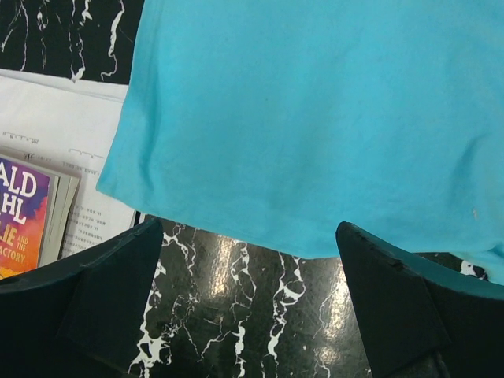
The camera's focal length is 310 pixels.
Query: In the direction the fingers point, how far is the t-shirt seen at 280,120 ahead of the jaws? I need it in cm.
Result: 16.3
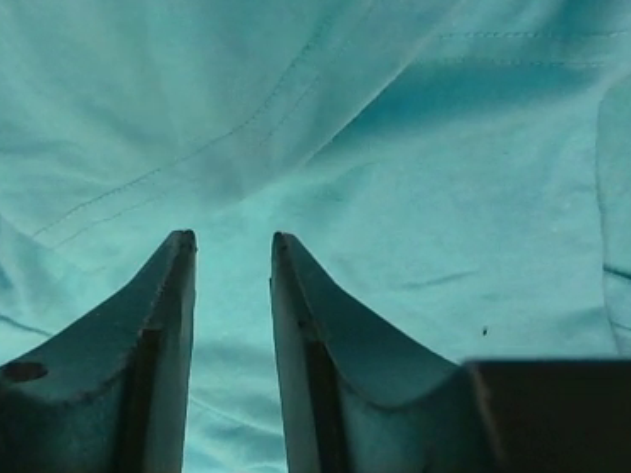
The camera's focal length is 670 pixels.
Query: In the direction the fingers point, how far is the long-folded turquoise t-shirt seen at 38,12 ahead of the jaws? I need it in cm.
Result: 3.9
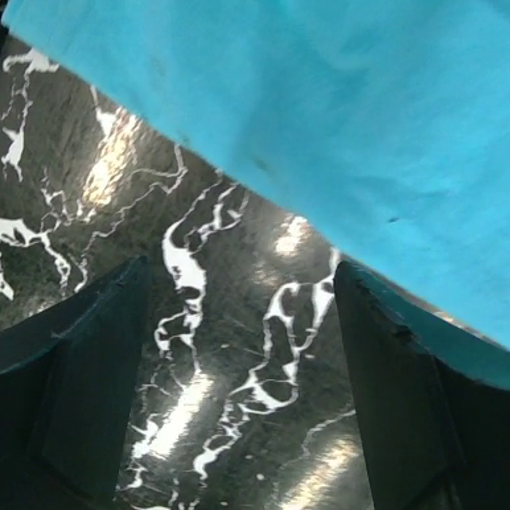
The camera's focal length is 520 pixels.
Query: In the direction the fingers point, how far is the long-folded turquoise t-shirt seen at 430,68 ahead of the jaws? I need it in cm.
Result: 7.6
